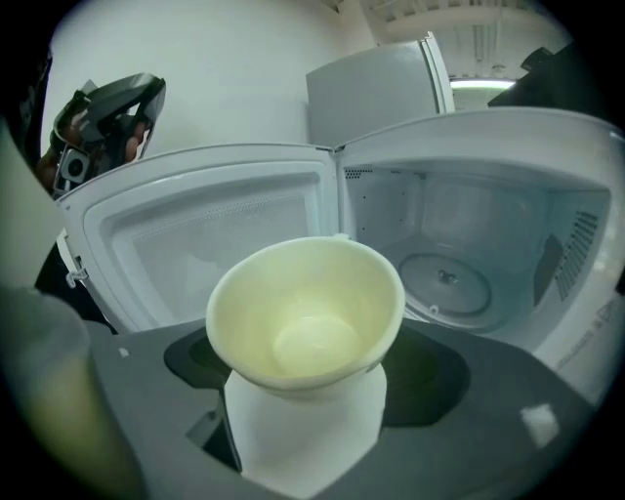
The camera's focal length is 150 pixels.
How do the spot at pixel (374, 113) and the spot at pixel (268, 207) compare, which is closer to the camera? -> The spot at pixel (268, 207).
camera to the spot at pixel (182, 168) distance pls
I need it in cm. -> About 11.1 centimetres.
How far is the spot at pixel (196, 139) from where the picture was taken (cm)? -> About 38.5 centimetres.
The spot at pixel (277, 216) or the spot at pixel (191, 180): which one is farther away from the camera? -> The spot at pixel (277, 216).
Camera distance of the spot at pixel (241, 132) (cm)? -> About 47.8 centimetres.
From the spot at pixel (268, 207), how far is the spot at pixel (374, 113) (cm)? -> About 53.4 centimetres.
